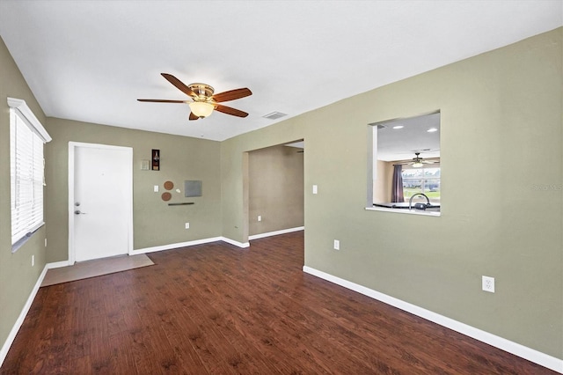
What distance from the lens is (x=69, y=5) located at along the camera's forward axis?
1.53 metres

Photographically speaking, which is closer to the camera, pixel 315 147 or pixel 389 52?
pixel 389 52

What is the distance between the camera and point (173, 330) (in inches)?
88.6

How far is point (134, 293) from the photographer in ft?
9.92

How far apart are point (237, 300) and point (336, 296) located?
1.15 metres

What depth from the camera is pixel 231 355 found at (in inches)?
75.9

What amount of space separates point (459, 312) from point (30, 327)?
3.92 meters

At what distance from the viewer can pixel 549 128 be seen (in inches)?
71.1

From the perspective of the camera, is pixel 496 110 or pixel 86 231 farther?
pixel 86 231

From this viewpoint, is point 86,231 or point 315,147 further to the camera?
point 86,231

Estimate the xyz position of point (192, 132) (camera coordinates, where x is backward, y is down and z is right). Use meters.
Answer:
(-5.01, -1.11, -1.81)

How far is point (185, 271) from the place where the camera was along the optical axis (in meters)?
3.79

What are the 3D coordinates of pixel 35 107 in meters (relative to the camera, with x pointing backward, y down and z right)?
(-3.17, -1.02, -3.15)

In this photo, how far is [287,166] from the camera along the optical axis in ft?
21.9

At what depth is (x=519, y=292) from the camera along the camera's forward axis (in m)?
1.93

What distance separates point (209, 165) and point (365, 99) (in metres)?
3.86

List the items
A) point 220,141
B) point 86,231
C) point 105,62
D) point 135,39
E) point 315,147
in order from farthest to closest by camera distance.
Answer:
1. point 220,141
2. point 86,231
3. point 315,147
4. point 105,62
5. point 135,39

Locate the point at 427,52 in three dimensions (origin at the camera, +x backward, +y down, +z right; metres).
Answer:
(-2.08, -1.13, 1.23)

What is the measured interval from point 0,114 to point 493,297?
4.13 metres

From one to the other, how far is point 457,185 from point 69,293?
4439 mm

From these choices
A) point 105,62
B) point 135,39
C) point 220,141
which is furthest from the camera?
point 220,141

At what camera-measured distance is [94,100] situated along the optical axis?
320 cm

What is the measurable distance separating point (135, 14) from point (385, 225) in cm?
287
